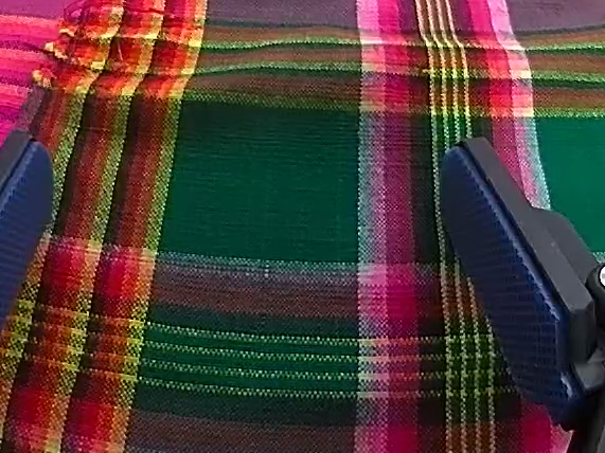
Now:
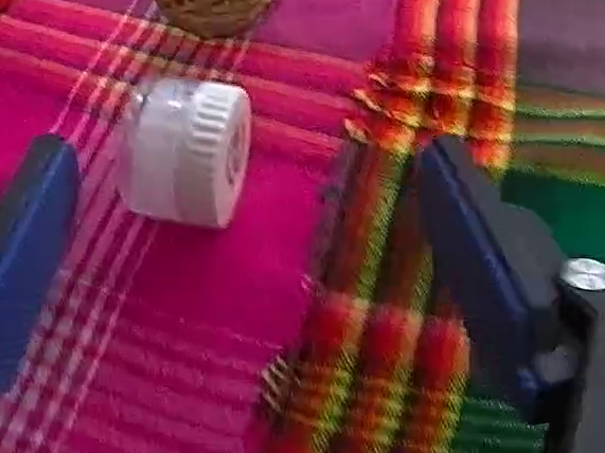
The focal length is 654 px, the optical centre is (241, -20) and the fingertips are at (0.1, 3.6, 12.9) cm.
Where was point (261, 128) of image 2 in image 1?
out of view
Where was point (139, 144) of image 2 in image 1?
out of view
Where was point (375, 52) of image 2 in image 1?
[67, 8]
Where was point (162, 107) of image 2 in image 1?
out of view
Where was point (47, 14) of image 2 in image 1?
out of view
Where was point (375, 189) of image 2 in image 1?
[57, 130]
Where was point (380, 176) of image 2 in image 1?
[63, 117]
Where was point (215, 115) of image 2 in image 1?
out of view
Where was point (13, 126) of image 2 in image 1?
out of view
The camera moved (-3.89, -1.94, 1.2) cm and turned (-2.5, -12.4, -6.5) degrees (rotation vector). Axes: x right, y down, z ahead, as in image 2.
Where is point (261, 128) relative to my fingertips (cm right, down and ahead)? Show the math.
Match in image 1: out of view, so can't triangulate
Depth by eye ≈ 13.6 cm
Right of the camera = (x - centre x) · depth / focal length = (261 - 241) · 13.6 / 654 = 0.4 cm
Down from the camera = (y - centre y) · depth / focal length = (128 - (-20)) · 13.6 / 654 = 3.1 cm
From the fingertips = (right, down, depth) - fingertips = (0.4, 3.1, 13.6) - (0.1, 3.6, 12.9) = (0.3, -0.5, 0.7) cm
Between the fingers? maybe
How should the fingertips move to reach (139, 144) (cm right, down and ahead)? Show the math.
Match in image 1: out of view, so can't triangulate
Depth by eye ≈ 11.0 cm
Right of the camera = (x - centre x) · depth / focal length = (139 - 241) · 11.0 / 654 = -1.7 cm
Down from the camera = (y - centre y) · depth / focal length = (144 - (-20)) · 11.0 / 654 = 2.8 cm
From the fingertips = (right, down, depth) - fingertips = (-1.7, 2.8, 11.0) - (0.1, 3.6, 12.9) = (-1.8, -0.8, -1.9) cm
Between the fingers? maybe
